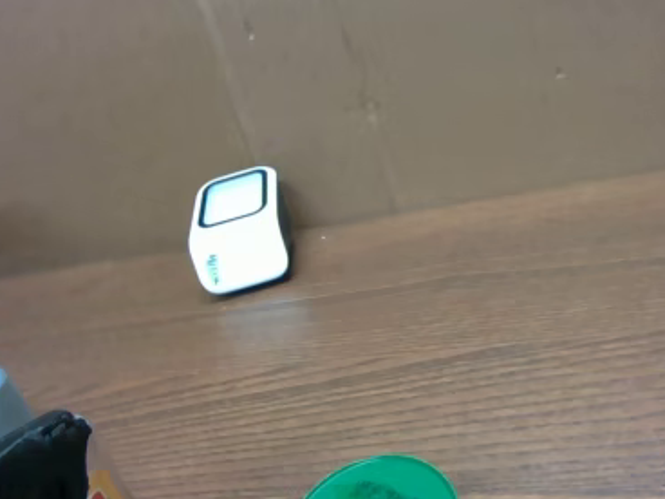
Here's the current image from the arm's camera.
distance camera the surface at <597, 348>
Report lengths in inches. ~14.3 in
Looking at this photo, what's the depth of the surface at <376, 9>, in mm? ~556 mm
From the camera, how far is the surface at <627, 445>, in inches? ~11.5 in
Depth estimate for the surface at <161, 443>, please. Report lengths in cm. ~42.5 cm
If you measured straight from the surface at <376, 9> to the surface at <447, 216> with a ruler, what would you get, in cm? ~21.7 cm
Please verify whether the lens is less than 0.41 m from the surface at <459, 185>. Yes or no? no
